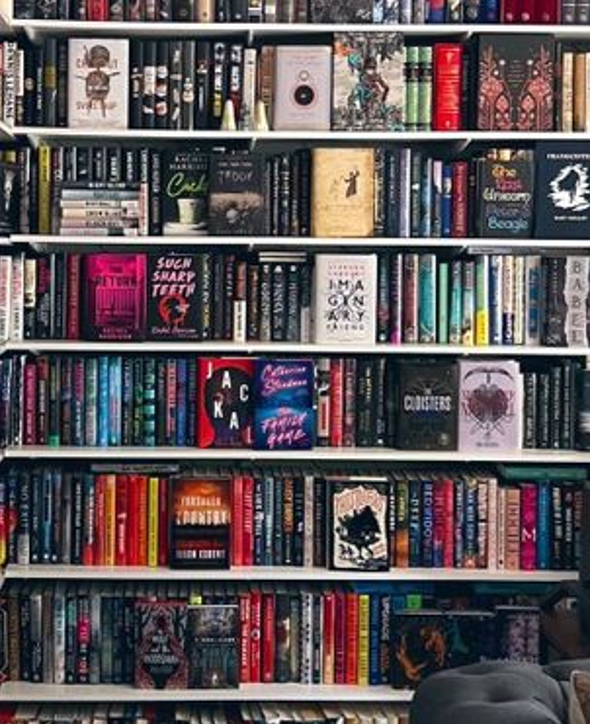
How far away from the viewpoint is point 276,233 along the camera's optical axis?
339 centimetres

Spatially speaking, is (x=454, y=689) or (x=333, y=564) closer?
(x=454, y=689)

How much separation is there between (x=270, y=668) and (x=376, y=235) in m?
1.28

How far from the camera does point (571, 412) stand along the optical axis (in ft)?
11.5

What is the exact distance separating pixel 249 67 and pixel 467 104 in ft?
2.10

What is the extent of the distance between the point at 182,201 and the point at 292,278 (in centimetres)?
39

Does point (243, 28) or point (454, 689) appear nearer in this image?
point (454, 689)

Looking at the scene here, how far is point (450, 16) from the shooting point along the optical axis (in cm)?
332

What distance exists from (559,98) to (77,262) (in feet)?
4.81

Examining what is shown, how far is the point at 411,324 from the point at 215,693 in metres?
1.18

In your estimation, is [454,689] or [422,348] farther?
[422,348]

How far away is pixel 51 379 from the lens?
11.2 feet

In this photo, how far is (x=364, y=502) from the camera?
3.42 m

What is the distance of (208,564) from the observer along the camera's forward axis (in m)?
3.40

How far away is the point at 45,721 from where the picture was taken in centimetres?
337

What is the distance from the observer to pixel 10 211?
3.34m

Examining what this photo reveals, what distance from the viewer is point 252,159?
11.0 ft

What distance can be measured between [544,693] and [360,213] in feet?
4.93

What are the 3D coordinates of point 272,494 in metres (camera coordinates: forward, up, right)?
(3.43, -0.38, -0.07)

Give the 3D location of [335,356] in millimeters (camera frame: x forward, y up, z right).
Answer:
(3476, 21, 114)

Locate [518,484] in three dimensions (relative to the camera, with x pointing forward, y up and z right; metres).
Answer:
(3.49, -0.35, 0.64)
